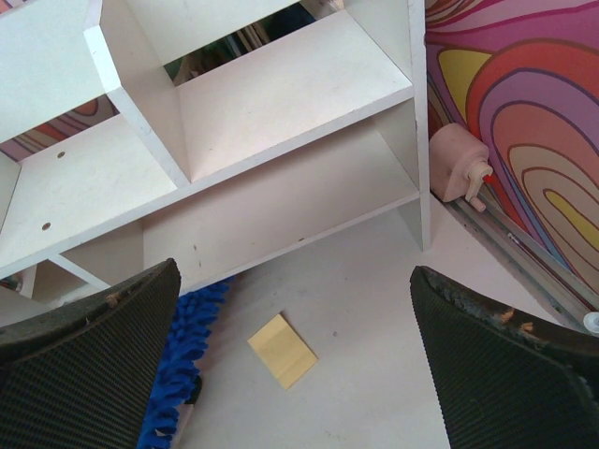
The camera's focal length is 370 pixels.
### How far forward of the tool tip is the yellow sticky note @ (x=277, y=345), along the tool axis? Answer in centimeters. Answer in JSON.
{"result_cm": 9.6}

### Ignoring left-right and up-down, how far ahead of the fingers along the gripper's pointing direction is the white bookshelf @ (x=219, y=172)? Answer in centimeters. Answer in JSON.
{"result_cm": 13.2}

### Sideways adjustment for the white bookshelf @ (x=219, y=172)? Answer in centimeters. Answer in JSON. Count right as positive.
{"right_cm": -6.0}

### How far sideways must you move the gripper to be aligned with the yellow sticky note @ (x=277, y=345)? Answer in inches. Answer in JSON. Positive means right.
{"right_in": -1.0}

